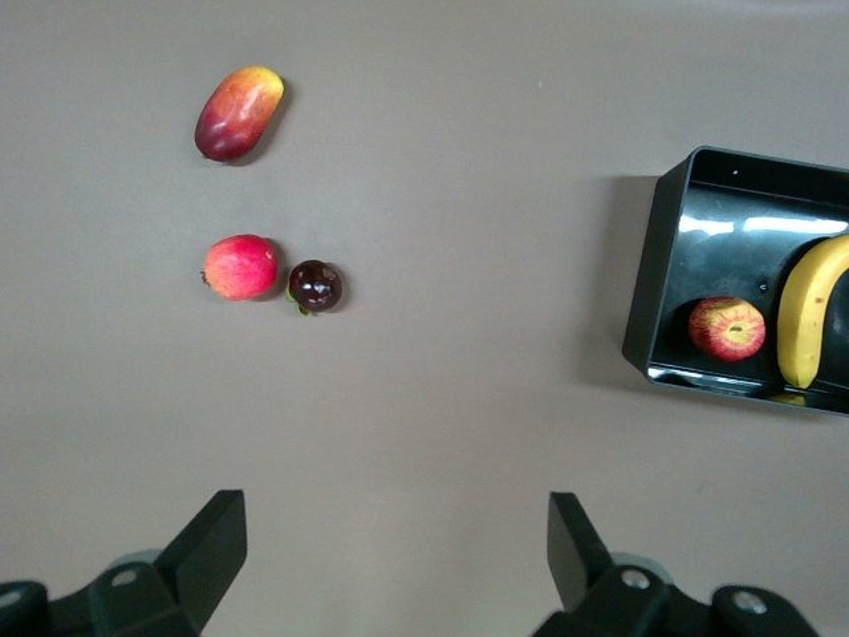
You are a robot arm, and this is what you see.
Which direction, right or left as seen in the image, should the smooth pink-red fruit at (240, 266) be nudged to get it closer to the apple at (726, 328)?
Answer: right
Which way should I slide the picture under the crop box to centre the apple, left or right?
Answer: left
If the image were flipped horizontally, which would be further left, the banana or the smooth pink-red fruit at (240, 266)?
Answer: the banana
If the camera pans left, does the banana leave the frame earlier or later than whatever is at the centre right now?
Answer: earlier
